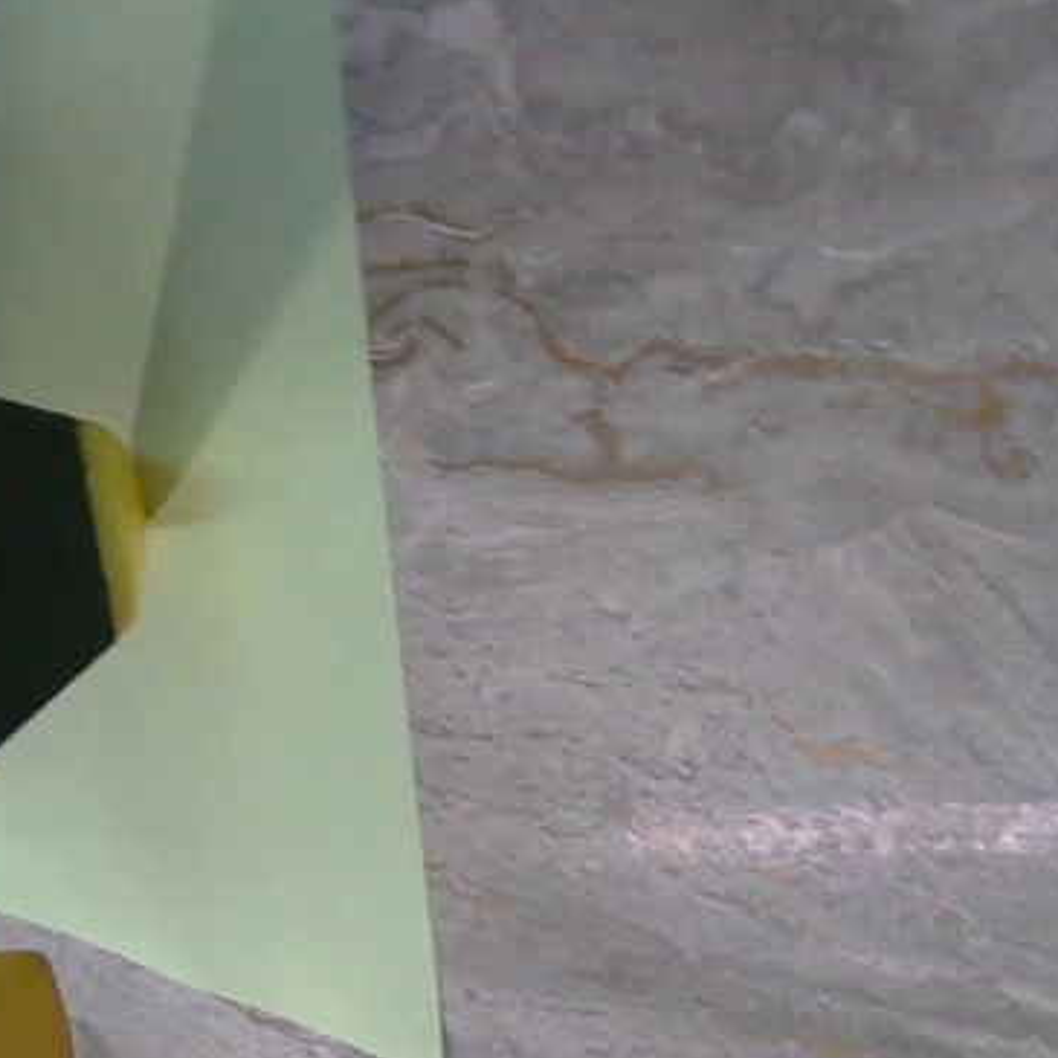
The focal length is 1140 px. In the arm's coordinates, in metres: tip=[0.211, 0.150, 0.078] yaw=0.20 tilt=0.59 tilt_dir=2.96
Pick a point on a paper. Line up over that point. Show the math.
Paper: pixel (65, 192)
Spot straight below the gripper: (886, 738)
Gap right in the image: about -0.152 m
Gap up in the image: about 0.078 m
Image right, in the arm's axes = (cos(yaw), sin(yaw)) = (cos(0.20), sin(0.20)) = (0.980, 0.199)
Image up, in the arm's axes = (-sin(yaw), cos(yaw)) = (-0.199, 0.980)
Move = gap right * image right + gap up * image up = -0.152 * (0.980, 0.199) + 0.078 * (-0.199, 0.980) = (-0.164, 0.046) m
New position = tip + move = (0.211, 0.150) + (-0.164, 0.046) = (0.047, 0.196) m
Distance to move = sqrt((-0.164)^2 + 0.046^2) = 0.170 m
Already lined up (within 0.02 m)? 0.170 >= 0.02, so no
